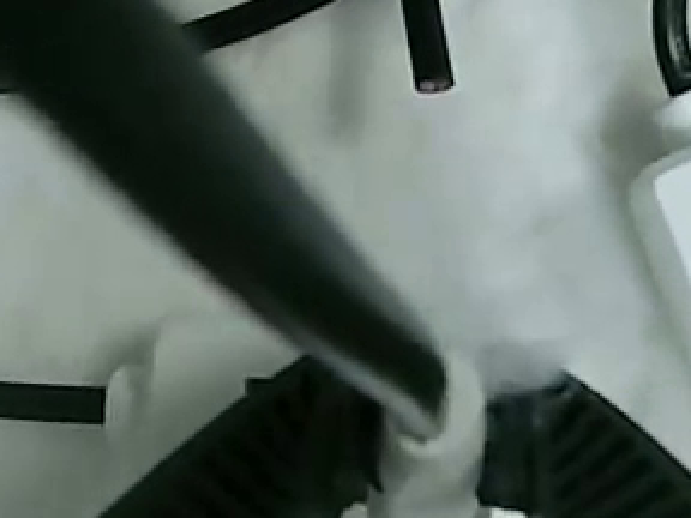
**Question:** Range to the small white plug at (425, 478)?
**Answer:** Around 12.3 centimeters.

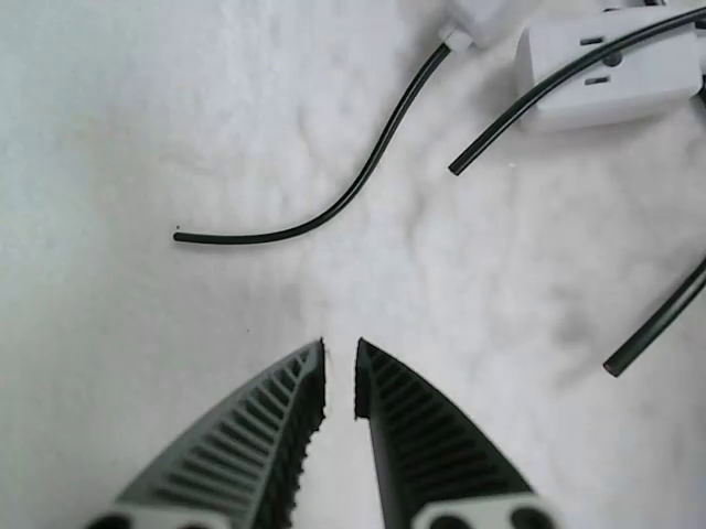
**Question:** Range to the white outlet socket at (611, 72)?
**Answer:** Around 13.4 centimeters.

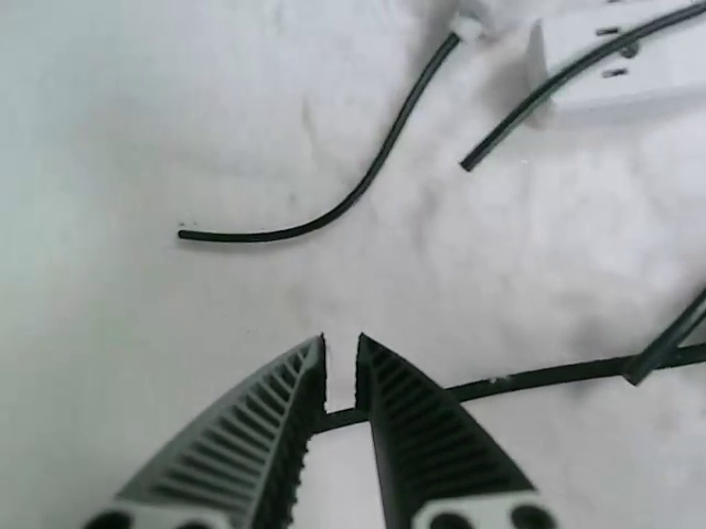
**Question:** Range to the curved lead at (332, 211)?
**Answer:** Around 15.4 centimeters.

